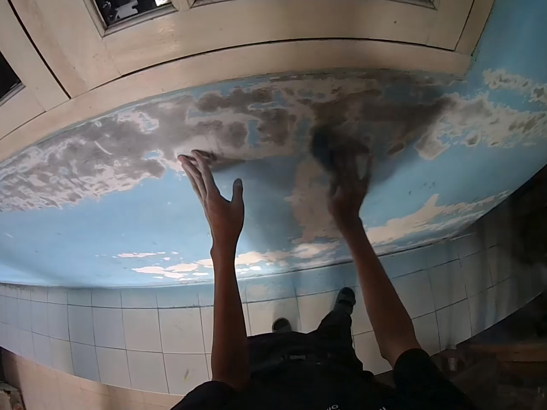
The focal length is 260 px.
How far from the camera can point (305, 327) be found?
1.436 m

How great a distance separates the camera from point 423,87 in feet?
1.082

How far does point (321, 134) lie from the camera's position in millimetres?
420

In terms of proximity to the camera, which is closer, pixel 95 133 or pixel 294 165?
pixel 95 133

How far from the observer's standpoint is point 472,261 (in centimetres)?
145.9

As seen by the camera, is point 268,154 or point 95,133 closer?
point 95,133

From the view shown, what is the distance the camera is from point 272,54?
10.81 inches

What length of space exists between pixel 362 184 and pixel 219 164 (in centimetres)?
27.8

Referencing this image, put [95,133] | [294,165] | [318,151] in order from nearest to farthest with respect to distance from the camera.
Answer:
[95,133], [318,151], [294,165]

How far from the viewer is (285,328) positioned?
1.374m

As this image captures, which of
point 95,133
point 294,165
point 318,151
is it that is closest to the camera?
point 95,133

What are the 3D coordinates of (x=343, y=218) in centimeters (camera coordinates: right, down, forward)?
(13.6, 2.5, 49.2)

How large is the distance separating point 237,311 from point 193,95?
0.351 m

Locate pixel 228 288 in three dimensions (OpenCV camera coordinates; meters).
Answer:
(-0.077, 0.143, 0.425)

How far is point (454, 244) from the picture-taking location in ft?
5.194

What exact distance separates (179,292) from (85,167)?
1.355m

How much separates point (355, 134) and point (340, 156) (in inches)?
1.96

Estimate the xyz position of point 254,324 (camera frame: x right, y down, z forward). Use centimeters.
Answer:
(-11.3, 71.2, 143.1)

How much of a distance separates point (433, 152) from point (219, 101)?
476mm

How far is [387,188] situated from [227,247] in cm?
47.0

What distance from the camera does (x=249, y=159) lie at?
0.473 metres

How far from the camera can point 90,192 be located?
48.1 cm
